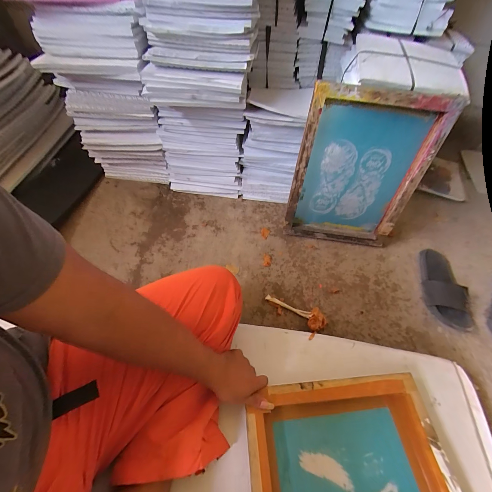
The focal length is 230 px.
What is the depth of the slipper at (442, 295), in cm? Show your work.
Edges: (437, 251), (451, 327)
True span across the view ~ 25.2 cm
Span in the image = sqrt((451 - 437)**2 + (327 - 251)**2) = 77 px
Depth = focal length * true span / span in the image = 230 * 25.2 / 77 = 75.3 cm
